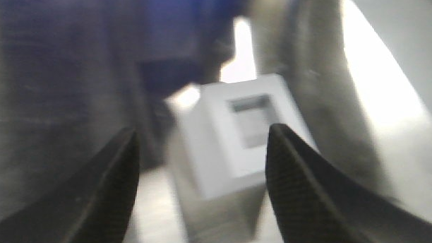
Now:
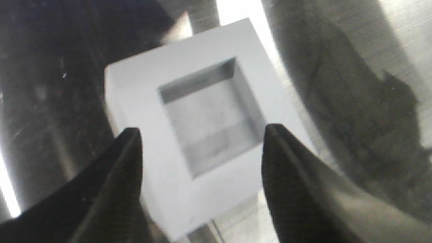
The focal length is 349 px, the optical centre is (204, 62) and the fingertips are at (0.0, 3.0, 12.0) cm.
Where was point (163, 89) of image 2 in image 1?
[233, 103]
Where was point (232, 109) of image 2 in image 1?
[265, 124]
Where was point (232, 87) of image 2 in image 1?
[265, 112]
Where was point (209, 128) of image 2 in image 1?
[251, 132]
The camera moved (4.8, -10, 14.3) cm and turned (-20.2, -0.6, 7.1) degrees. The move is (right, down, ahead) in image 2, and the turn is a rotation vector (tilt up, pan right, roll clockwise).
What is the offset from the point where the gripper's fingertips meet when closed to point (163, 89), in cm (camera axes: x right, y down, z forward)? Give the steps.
Match in image 1: (233, 103)
Lens distortion: small
Without the rotation = (233, 103) rotated by (20.2, 0.6, -7.1) degrees = (235, -26)
Shift in y = -26 - 89 = -115 px
Pixels from centre = -26 - 62 = -88 px
Depth = (focal length * move down - pixels from centre * move ahead) / shift = (349 * (-10) - (-88) * 14.3) / (-115) = (-3490 - (-1258.4)) / (-115) = -2231.6 / (-115) = 19.4 cm
Right of the camera = (x - centre x) * depth / focal length = (163 - 204) * 19.4 / 349 = -2.3 cm
Down from the camera = (y - centre y) * depth / focal length = (89 - 62) * 19.4 / 349 = 1.5 cm
From the fingertips = (right, down, depth) - fingertips = (-2.3, 1.5, 19.4) - (0.0, 3.0, 12.0) = (-2.3, -1.5, 7.4) cm
Between the fingers? no
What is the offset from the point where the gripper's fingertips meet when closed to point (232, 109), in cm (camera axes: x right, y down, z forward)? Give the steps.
Match in image 1: (265, 124)
Lens distortion: small
Without the rotation = (265, 124) rotated by (20.2, 0.6, -7.1) degrees = (269, -8)
Shift in y = -8 - 109 = -117 px
Pixels from centre = -8 - 62 = -70 px
Depth = (focal length * move down - pixels from centre * move ahead) / shift = (349 * (-10) - (-70) * 14.3) / (-117) = (-3490 - (-1001)) / (-117) = -2489 / (-117) = 21.3 cm
Right of the camera = (x - centre x) * depth / focal length = (232 - 204) * 21.3 / 349 = 1.7 cm
Down from the camera = (y - centre y) * depth / focal length = (109 - 62) * 21.3 / 349 = 2.9 cm
From the fingertips = (right, down, depth) - fingertips = (1.7, 2.9, 21.3) - (0.0, 3.0, 12.0) = (1.7, -0.1, 9.3) cm
Between the fingers? no
